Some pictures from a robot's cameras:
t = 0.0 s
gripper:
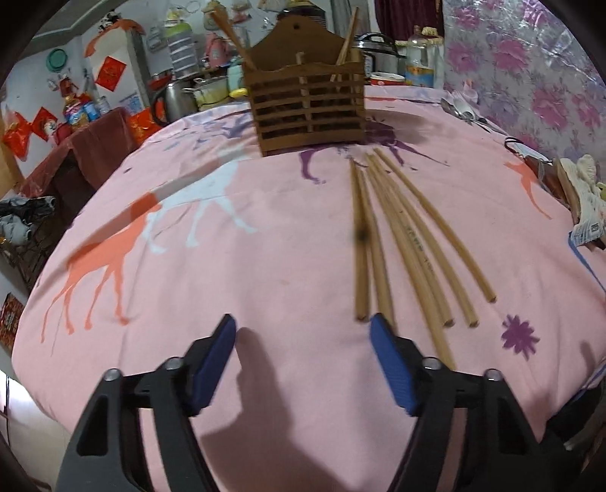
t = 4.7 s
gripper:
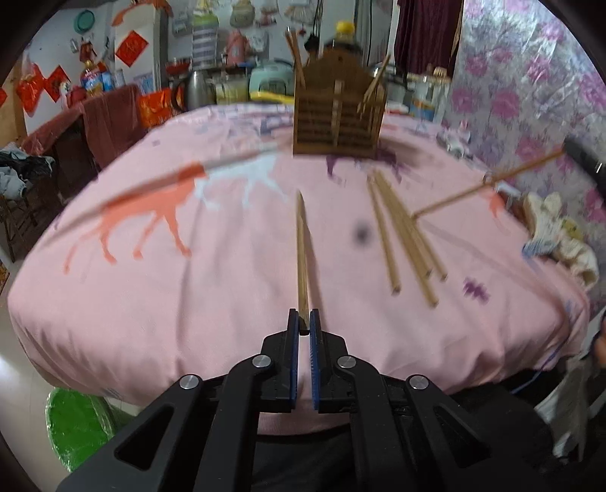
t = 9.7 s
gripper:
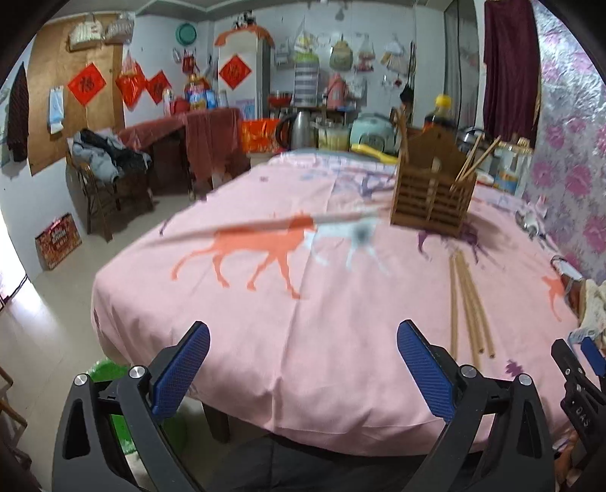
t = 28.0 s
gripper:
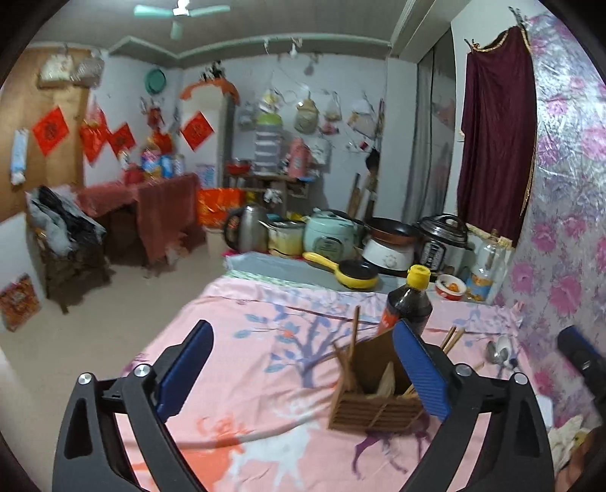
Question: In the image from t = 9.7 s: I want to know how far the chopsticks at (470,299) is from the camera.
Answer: Looks like 25.2 centimeters.

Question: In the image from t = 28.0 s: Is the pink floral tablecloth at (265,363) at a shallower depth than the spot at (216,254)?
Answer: yes

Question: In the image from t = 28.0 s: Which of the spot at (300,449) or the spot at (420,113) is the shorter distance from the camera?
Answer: The spot at (300,449) is nearer the lens.

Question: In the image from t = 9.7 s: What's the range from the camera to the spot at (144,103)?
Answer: Looks like 161.5 centimeters.

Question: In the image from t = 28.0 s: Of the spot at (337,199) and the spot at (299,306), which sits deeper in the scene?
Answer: The spot at (337,199), it's more distant.

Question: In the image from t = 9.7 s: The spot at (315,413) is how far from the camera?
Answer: Depth: 16.0 centimeters.

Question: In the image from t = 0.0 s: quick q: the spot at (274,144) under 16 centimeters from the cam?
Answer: no

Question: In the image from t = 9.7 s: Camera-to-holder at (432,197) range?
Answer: Around 35.9 centimeters.

